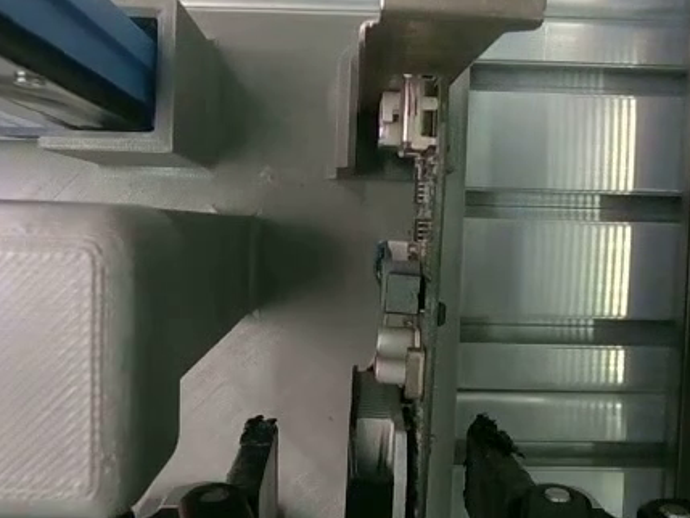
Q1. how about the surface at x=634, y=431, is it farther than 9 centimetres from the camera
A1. yep

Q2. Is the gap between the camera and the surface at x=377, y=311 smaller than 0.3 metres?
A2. yep

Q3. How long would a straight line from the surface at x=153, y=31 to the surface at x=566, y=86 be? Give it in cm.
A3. They're about 12.5 centimetres apart.

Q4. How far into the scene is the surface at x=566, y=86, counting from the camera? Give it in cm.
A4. I'd say 19.8 centimetres.

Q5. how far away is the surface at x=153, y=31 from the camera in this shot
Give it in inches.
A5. 6.1 inches or so.

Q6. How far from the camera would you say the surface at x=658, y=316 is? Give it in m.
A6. I'd estimate 0.201 metres.

